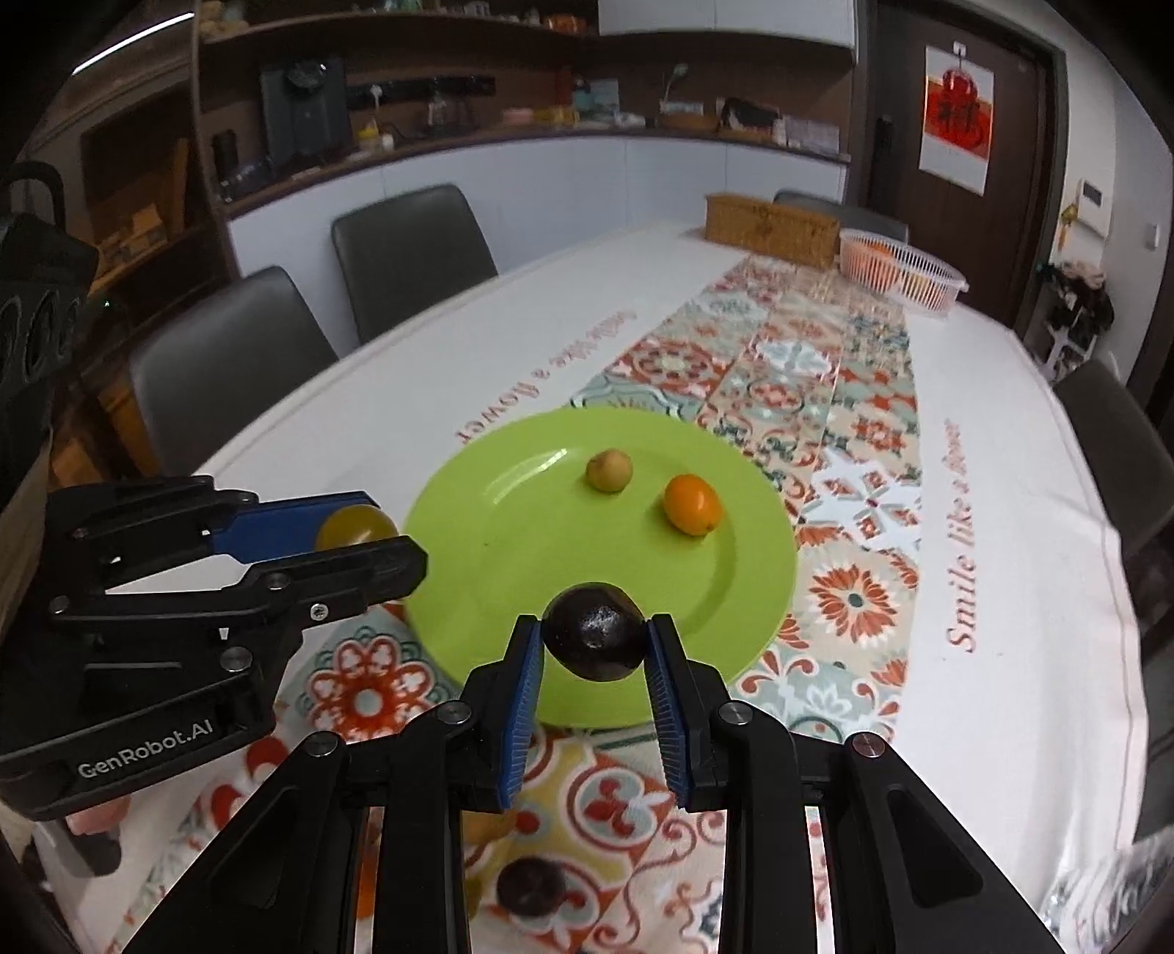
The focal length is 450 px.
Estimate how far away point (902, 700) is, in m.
0.182
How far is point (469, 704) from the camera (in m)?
0.079
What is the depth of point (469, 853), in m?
0.146
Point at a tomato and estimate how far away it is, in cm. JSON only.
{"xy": [356, 525], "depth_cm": 13.1}
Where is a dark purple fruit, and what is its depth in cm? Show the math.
Location: (596, 641)
Edges: (559, 594), (634, 670)
Apparent size = √((634 − 559)² + (670 − 594)²) = 107 px
Actual size ≈ 2.8 cm
Depth = focal length × actual size ÷ apparent size = 450 × 2.8 ÷ 107 = 11.8 cm
